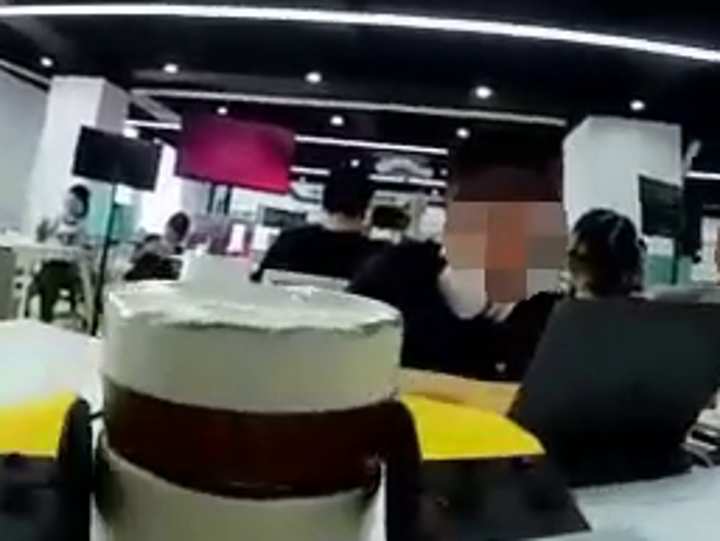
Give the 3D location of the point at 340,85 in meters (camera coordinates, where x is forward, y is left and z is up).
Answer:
(5.702, 0.170, 1.834)

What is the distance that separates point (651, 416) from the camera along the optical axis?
2.165ft

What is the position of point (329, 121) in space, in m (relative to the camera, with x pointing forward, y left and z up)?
(5.892, 0.300, 1.508)

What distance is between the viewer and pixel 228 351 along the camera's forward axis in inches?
3.73

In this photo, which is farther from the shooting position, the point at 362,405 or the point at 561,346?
the point at 561,346

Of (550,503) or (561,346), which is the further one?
(561,346)

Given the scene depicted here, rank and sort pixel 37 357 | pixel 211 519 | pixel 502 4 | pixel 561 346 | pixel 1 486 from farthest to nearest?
pixel 502 4
pixel 37 357
pixel 561 346
pixel 211 519
pixel 1 486

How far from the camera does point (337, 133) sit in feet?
19.57

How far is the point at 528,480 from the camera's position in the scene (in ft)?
0.29

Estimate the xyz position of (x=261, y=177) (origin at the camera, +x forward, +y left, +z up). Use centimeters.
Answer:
(319.4, 53.7, 50.9)

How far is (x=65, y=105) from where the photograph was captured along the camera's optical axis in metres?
5.39

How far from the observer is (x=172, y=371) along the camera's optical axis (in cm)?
9.6

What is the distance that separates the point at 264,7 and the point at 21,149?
355.8 centimetres

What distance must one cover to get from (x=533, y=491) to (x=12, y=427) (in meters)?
0.09

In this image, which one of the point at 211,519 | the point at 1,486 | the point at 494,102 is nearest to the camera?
the point at 1,486

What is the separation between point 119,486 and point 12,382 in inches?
27.08

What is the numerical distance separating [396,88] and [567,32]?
2112mm

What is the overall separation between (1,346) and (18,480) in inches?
35.38

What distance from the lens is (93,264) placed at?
13.091 feet

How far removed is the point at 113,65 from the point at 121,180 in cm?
266.8

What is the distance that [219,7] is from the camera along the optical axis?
4037 millimetres

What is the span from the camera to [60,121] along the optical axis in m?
5.40

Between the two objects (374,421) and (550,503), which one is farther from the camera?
(374,421)
